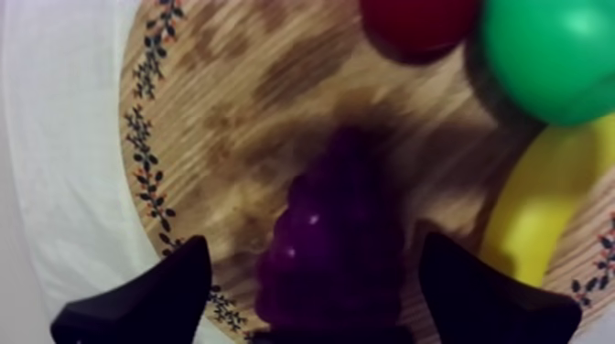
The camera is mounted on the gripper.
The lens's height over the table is 17.7 cm.
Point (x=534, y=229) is 4.1 cm above the table.
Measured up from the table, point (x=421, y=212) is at 0.0 cm.
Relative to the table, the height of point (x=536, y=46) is 6.0 cm.
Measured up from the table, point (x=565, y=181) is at 3.8 cm.
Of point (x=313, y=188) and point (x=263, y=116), point (x=263, y=116) is lower.
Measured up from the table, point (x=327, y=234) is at 4.7 cm.
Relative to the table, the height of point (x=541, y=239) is 4.1 cm.
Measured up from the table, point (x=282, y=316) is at 5.6 cm.
